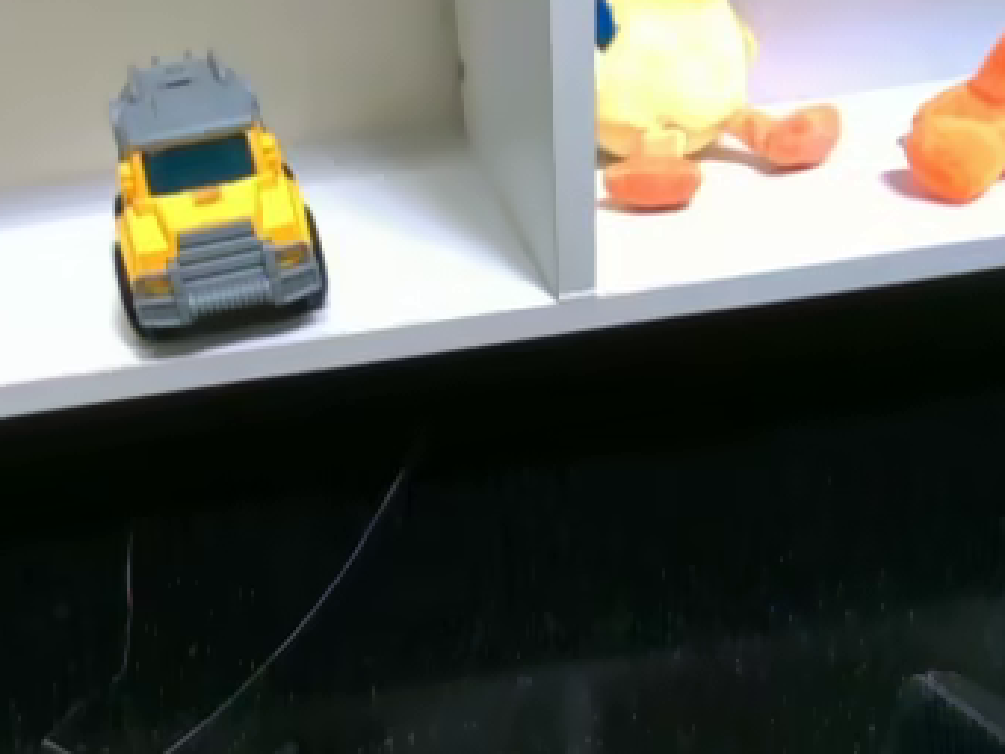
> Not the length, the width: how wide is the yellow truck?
Approximately 0.05m
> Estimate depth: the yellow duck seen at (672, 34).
Approximately 0.34m
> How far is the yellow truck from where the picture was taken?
Approximately 0.28m
